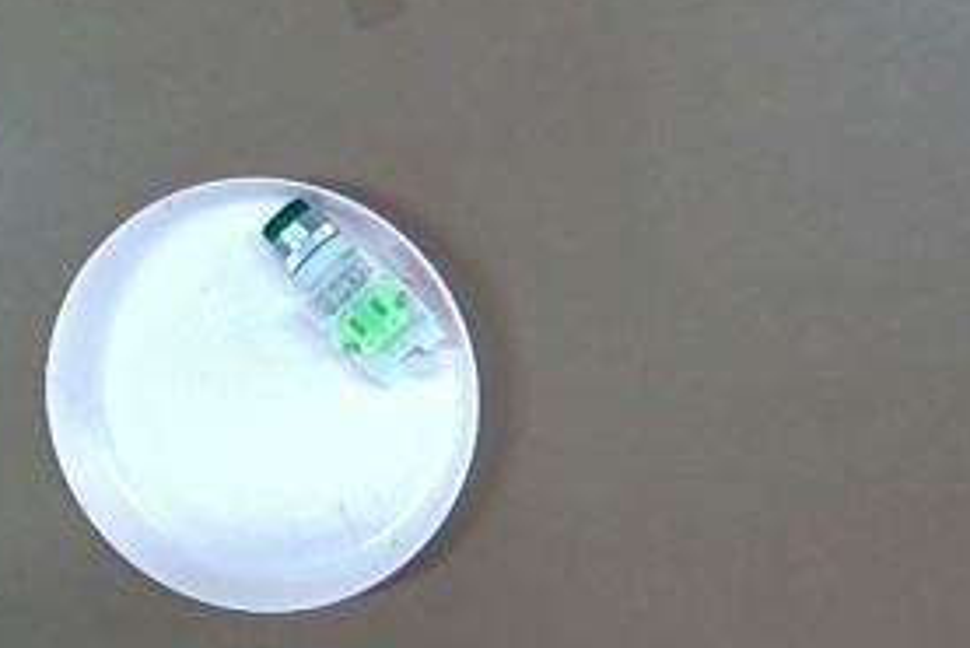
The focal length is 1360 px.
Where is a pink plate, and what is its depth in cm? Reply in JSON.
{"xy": [197, 499], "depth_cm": 59.4}
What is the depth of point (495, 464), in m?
0.588
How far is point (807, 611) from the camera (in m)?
0.589
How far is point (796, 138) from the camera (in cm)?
56.4
